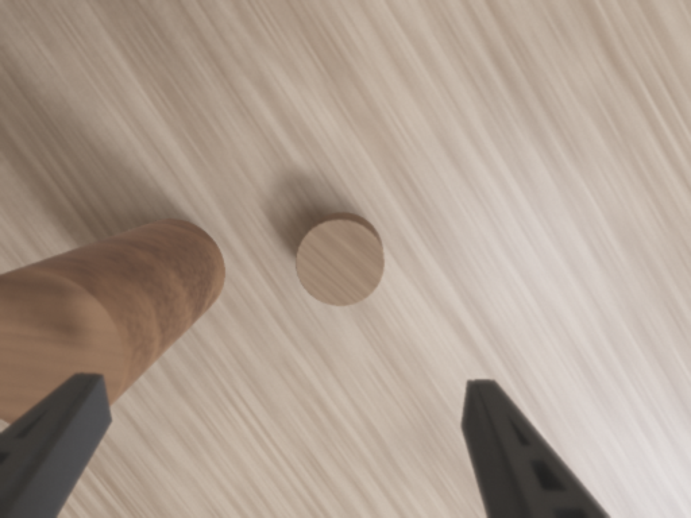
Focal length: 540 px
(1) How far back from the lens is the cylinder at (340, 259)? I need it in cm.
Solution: ~18.6 centimeters.
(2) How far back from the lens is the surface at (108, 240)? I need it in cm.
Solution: ~15.8 centimeters.
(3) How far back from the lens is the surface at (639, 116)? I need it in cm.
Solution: ~19.1 centimeters.
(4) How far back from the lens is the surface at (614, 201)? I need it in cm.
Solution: ~19.7 centimeters.
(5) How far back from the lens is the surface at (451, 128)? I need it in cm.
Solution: ~19.5 centimeters.
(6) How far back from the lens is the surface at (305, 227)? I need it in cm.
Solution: ~20.5 centimeters.
